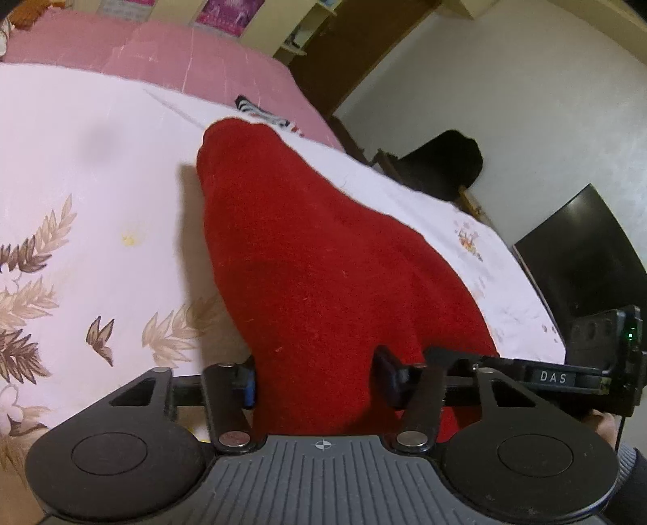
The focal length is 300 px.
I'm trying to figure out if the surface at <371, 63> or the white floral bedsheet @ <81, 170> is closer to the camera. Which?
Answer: The white floral bedsheet @ <81, 170>
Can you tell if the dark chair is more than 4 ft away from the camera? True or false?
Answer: True
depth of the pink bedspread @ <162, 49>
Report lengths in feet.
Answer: ~2.6 ft
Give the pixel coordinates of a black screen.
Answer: <582, 259>
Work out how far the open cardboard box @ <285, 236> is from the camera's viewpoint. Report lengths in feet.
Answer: No open cardboard box in this image
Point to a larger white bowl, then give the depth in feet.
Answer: No larger white bowl visible
